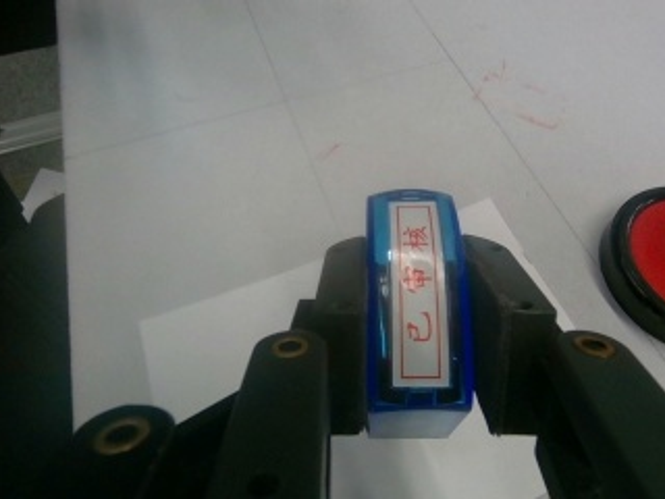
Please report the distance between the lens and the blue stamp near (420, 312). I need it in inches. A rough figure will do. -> 3in
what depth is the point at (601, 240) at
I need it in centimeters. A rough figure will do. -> 18cm
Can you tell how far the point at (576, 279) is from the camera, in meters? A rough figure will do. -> 0.17m
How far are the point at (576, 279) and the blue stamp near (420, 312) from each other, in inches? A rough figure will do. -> 5in
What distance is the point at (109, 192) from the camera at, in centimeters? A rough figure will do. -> 21cm
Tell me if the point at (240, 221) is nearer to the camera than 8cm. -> no
